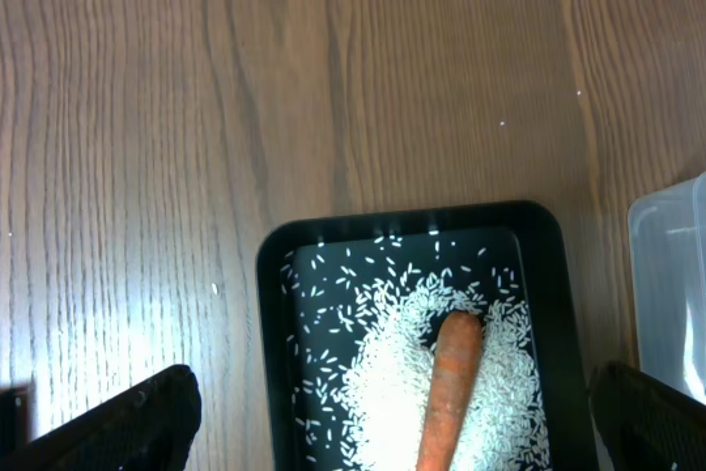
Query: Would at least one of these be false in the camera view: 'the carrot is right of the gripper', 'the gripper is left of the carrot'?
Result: no
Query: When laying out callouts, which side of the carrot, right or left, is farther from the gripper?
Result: right
